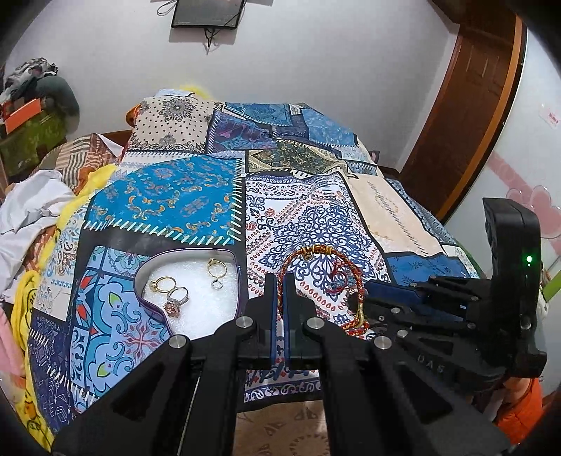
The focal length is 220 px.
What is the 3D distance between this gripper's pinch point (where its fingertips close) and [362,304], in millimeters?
75

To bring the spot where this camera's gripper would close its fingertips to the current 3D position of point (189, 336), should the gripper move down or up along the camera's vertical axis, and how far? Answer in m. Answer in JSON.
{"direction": "down", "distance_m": 0.049}

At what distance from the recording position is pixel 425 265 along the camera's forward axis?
23.5 cm

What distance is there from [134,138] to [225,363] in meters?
0.606

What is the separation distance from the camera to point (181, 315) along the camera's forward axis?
14.9 centimetres

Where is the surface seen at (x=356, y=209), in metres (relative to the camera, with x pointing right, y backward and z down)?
(0.107, -0.296, -0.024)

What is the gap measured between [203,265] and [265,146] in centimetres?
37.5

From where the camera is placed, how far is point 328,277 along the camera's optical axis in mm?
197

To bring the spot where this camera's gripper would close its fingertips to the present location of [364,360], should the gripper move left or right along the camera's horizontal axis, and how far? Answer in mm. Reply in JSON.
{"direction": "right", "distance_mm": 30}

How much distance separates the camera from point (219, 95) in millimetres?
1200

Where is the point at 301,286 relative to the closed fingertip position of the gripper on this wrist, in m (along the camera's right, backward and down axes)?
(0.017, -0.054, 0.018)

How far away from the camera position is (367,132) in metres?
1.715

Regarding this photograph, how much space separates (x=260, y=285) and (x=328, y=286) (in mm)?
70

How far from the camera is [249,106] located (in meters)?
0.719

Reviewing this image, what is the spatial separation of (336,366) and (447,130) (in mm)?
2174

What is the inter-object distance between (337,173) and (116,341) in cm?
39.5

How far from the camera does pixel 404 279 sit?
21.2 cm

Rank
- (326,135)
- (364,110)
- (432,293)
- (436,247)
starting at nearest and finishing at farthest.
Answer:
(432,293)
(436,247)
(326,135)
(364,110)

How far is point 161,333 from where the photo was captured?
0.152 meters

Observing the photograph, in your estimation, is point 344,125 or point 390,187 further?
point 344,125

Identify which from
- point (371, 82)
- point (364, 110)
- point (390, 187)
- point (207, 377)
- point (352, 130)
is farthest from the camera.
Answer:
point (352, 130)

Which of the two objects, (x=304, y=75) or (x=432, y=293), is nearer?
(x=432, y=293)

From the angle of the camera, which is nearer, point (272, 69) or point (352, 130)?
point (272, 69)

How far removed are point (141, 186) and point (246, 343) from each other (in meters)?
0.278

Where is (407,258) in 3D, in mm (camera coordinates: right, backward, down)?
(157, -236, 41)

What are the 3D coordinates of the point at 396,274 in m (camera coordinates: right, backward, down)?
(0.130, -0.217, 0.055)

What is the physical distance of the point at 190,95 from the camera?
1.882ft
